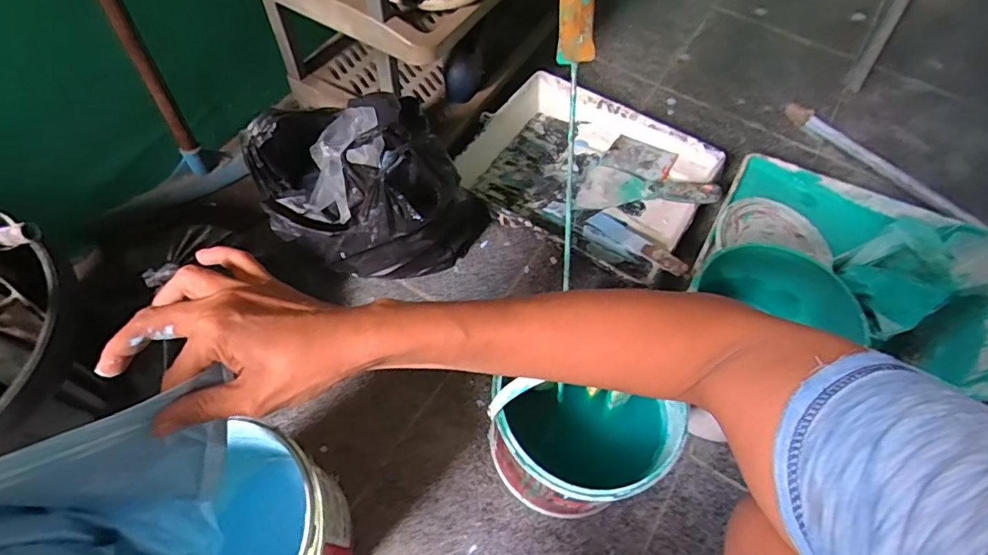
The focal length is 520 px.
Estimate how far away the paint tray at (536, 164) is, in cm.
81.3
